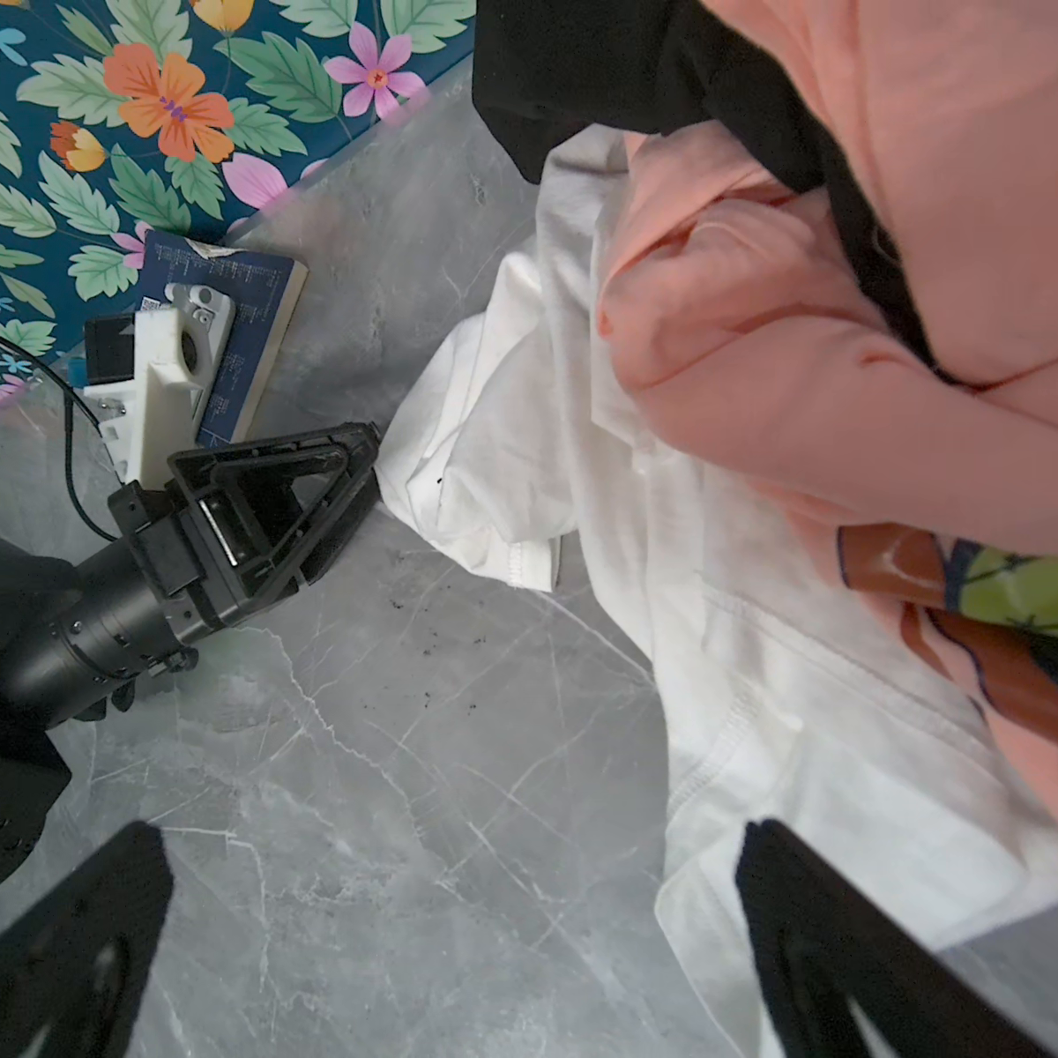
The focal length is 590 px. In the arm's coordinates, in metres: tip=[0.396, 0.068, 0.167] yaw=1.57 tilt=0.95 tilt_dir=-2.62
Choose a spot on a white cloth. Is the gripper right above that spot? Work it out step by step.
White cloth: pixel (818, 733)
Where the gripper would land: (669, 779)
Error right in the picture ≈ 0.047 m
Error up in the picture ≈ 0.014 m
Picture right, in the arm's axes = (cos(yaw), sin(yaw)) = (cos(1.57), sin(1.57)) = (0.001, 1.000)
Picture up, in the arm's axes = (-sin(yaw), cos(yaw)) = (-1.000, 0.001)
Move = error right × picture right + error up × picture up = 0.047 × (0.001, 1.000) + 0.014 × (-1.000, 0.001) = (-0.014, 0.047) m
Target = tip + move = (0.396, 0.068) + (-0.014, 0.047) = (0.382, 0.115) m
Length of the move = √((-0.014)² + 0.047²) = 0.049 m
Lined up (within 0.02 m)? 0.049 ≥ 0.02, so no
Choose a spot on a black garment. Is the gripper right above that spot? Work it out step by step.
Black garment: pixel (636, 63)
Where the gripper would land: (669, 779)
Error right in the picture ≈ 0.035 m (measured in the arm's xy plane; from this camera angle, the point appears left of the landing spot)
Error up in the picture ≈ 0.187 m
Picture right, in the arm's axes = (cos(yaw), sin(yaw)) = (cos(1.57), sin(1.57)) = (0.001, 1.000)
Picture up, in the arm's axes = (-sin(yaw), cos(yaw)) = (-1.000, 0.001)
Move = error right × picture right + error up × picture up = 0.035 × (0.001, 1.000) + 0.187 × (-1.000, 0.001) = (-0.187, 0.035) m
Target = tip + move = (0.396, 0.068) + (-0.187, 0.035) = (0.209, 0.103) m
Length of the move = √((-0.187)² + 0.035²) = 0.190 m
Lined up (within 0.02 m)? 0.190 ≥ 0.02, so no
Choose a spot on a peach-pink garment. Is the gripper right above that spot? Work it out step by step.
Peach-pink garment: pixel (1041, 134)
Where the gripper would land: (669, 779)
Error right in the picture ≈ 0.105 m
Error up in the picture ≈ 0.116 m
Picture right, in the arm's axes = (cos(yaw), sin(yaw)) = (cos(1.57), sin(1.57)) = (0.001, 1.000)
Picture up, in the arm's axes = (-sin(yaw), cos(yaw)) = (-1.000, 0.001)
Move = error right × picture right + error up × picture up = 0.105 × (0.001, 1.000) + 0.116 × (-1.000, 0.001) = (-0.116, 0.105) m
Target = tip + move = (0.396, 0.068) + (-0.116, 0.105) = (0.280, 0.173) m
Length of the move = √((-0.116)² + 0.105²) = 0.156 m
Lined up (within 0.02 m)? 0.156 ≥ 0.02, so no
